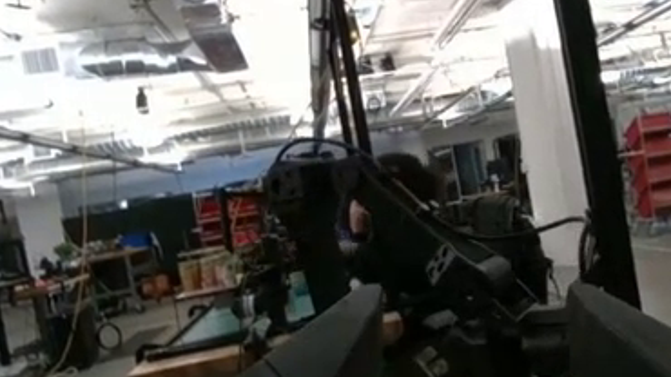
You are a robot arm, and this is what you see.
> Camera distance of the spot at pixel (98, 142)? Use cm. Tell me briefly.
Along the camera's viewing axis, the spot at pixel (98, 142) is 618.5 centimetres out.
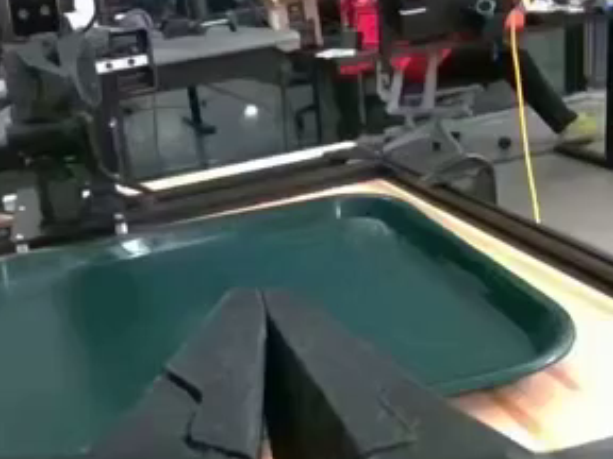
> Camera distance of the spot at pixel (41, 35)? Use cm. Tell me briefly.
Along the camera's viewing axis, the spot at pixel (41, 35) is 55.0 centimetres out.
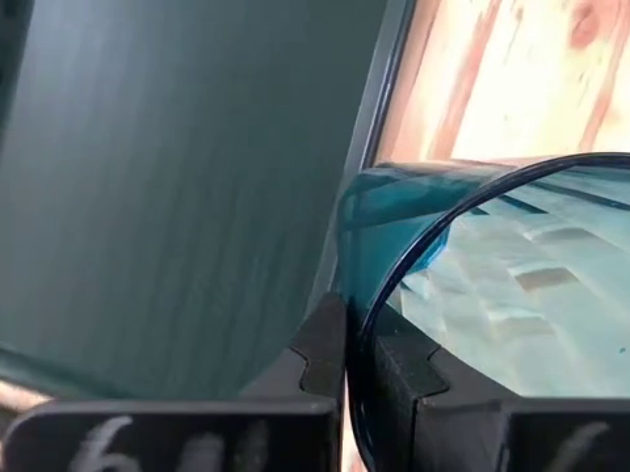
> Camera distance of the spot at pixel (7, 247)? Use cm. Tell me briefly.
Along the camera's viewing axis, the spot at pixel (7, 247) is 37.5 centimetres out.
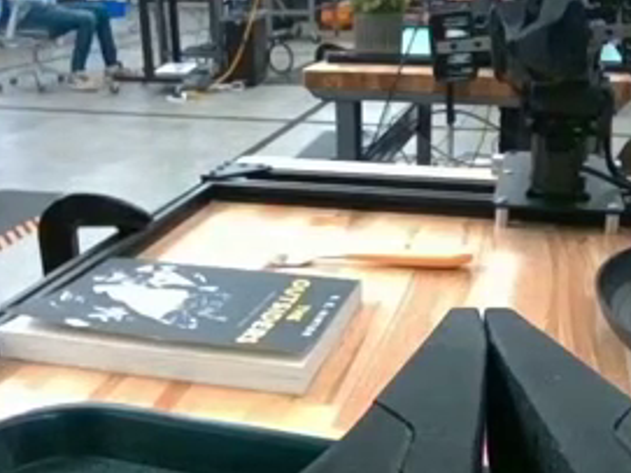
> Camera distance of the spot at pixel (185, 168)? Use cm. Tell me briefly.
Along the camera's viewing axis, the spot at pixel (185, 168) is 408.9 centimetres out.
